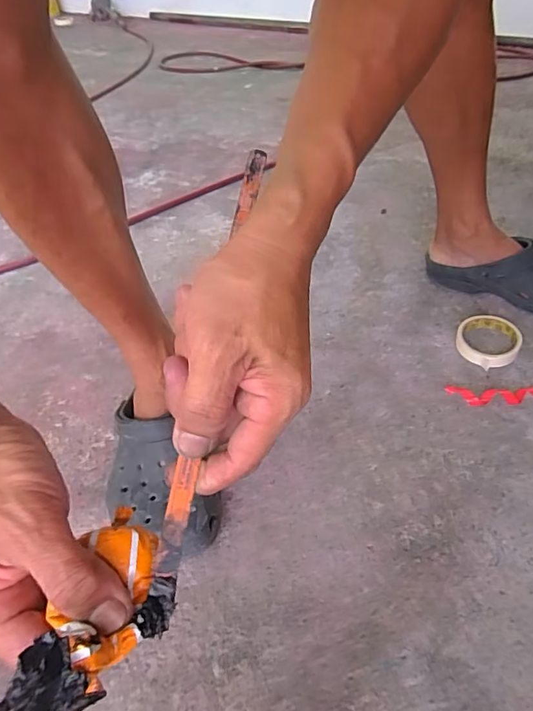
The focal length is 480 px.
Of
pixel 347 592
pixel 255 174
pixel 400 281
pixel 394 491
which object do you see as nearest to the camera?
pixel 255 174

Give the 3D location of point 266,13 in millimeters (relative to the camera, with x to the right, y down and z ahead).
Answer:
(19, -1683, 2437)

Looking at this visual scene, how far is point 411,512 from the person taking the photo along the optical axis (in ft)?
1.652

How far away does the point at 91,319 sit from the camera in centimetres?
82.7

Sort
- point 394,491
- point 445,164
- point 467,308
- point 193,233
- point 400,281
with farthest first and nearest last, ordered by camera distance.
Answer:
point 193,233
point 400,281
point 467,308
point 445,164
point 394,491

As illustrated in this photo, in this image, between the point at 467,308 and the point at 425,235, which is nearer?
the point at 467,308

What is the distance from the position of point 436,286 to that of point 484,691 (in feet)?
1.900

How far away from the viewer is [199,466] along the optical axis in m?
0.267

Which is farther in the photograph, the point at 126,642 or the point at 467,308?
the point at 467,308

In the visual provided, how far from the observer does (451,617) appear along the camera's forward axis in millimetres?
424

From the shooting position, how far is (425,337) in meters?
0.700

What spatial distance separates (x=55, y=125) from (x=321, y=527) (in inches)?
16.93

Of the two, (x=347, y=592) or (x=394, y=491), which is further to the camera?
(x=394, y=491)

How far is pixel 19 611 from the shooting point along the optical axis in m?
0.247

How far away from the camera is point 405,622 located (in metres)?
0.430

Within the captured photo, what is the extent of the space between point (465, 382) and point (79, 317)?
60.8cm

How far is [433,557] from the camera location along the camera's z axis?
46.8 cm

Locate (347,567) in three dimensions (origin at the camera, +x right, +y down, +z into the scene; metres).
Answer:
(0.083, 0.212, 0.474)

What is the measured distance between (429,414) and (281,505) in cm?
22.0

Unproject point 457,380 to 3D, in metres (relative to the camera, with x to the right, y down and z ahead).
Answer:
(0.265, 0.034, 0.633)

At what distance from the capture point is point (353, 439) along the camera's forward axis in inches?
22.66

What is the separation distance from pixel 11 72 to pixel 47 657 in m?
0.348

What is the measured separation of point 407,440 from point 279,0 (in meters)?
2.562
